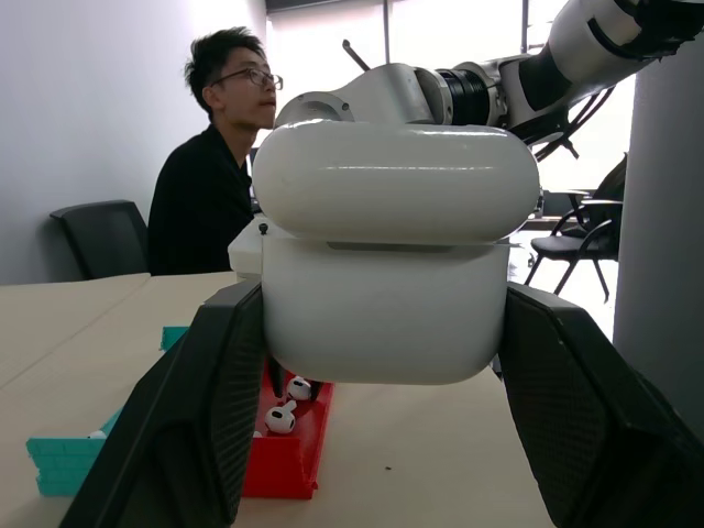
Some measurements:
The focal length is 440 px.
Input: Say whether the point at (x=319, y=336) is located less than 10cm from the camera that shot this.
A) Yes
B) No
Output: A
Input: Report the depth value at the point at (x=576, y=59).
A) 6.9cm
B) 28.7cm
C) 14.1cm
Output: B
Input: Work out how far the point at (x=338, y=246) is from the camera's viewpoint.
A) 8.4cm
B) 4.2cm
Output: A
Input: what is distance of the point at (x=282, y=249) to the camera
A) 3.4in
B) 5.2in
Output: A
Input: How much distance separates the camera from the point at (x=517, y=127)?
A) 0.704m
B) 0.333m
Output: B
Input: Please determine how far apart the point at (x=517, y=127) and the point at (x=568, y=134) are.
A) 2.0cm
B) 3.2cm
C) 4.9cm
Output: C
